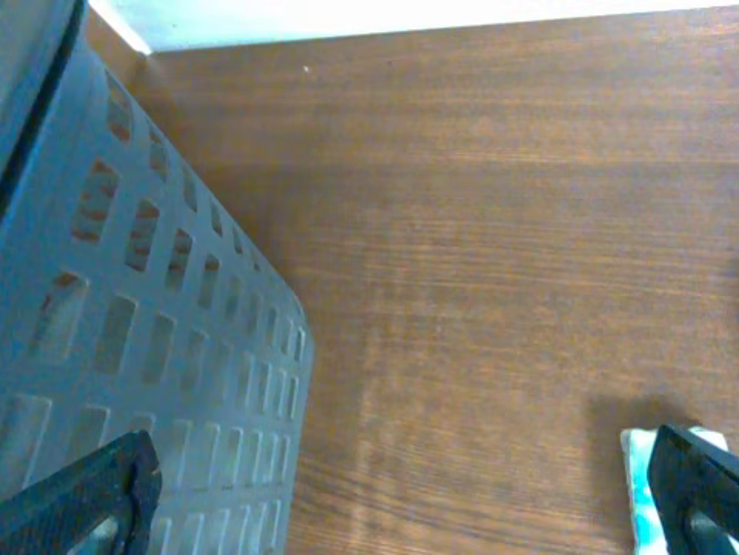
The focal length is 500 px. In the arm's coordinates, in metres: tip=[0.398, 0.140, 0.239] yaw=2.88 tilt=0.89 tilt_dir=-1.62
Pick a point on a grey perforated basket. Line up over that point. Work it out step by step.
Grey perforated basket: pixel (127, 322)
Where the gripper would land: (507, 482)
Gap right in the picture ~ -0.104 m
Gap up in the picture ~ 0.045 m
Picture right, in the arm's axes = (cos(yaw), sin(yaw)) = (cos(2.88), sin(2.88)) = (-0.966, 0.259)
Picture up, in the arm's axes = (-sin(yaw), cos(yaw)) = (-0.259, -0.966)
Move = gap right * picture right + gap up * picture up = -0.104 * (-0.966, 0.259) + 0.045 * (-0.259, -0.966) = (0.089, -0.070) m
Goal = tip + move = (0.398, 0.140) + (0.089, -0.070) = (0.487, 0.070) m
Distance to move = sqrt(0.089**2 + (-0.070)**2) = 0.113 m
Lined up before the move (within 0.02 m)? 0.113 >= 0.02, so no
